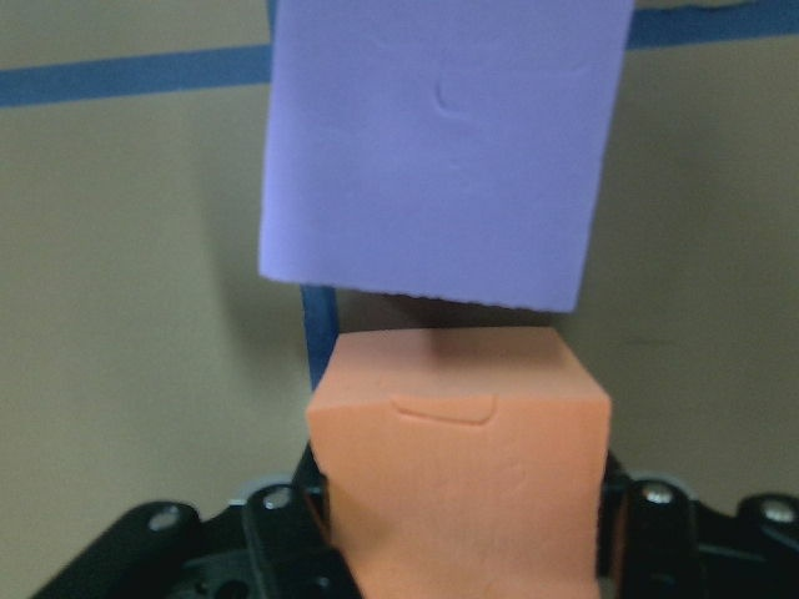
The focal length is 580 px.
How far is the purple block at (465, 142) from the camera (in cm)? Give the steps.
True size ≈ 5.7 cm
Edge pixels: (269, 123), (602, 156)
Size in the image = √((602 - 269)² + (156 - 123)²) = 335 px
Distance = focal length × true size / size in the image = 580 × 5.7 / 335 = 9.9 cm
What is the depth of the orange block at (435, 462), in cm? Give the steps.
True size ≈ 5.3 cm
Edge pixels: (317, 462), (603, 462)
Size in the image = 603 - 317 = 286 px
Distance = focal length × true size / size in the image = 580 × 5.3 / 286 = 10.7 cm
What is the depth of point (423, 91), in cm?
9.8
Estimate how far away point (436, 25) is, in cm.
9.6
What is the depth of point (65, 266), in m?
0.171
